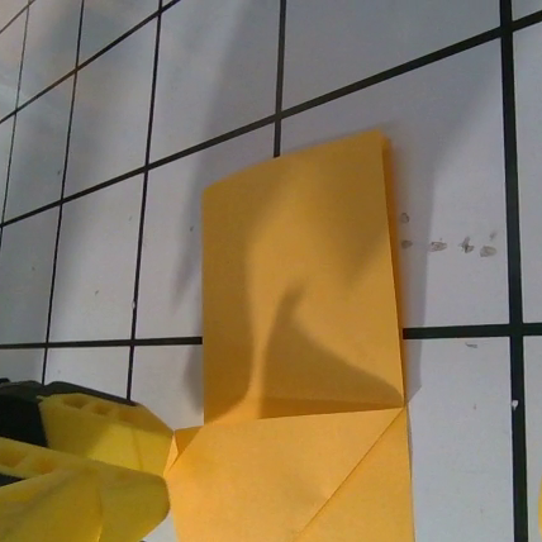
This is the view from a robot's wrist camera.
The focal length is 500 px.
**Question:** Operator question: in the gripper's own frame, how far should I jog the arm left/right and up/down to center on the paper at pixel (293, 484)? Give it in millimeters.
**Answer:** 7 mm left, 70 mm down

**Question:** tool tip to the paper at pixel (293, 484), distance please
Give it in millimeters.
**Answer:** around 100 mm

